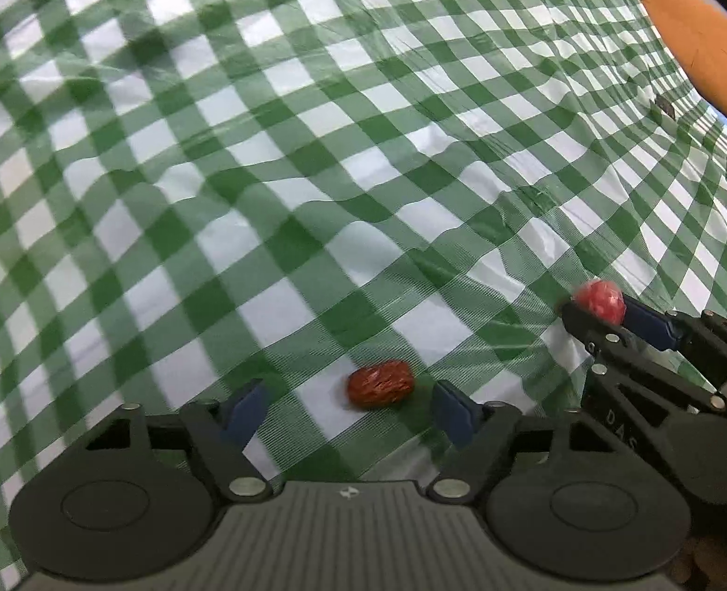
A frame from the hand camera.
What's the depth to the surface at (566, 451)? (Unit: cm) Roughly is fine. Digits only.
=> 7
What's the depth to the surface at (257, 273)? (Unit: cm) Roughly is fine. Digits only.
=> 19
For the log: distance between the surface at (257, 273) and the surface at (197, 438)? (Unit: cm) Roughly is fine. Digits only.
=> 13
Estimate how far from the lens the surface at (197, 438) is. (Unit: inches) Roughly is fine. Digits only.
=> 3
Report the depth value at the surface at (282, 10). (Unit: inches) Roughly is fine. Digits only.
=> 9
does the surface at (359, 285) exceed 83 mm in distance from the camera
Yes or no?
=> yes
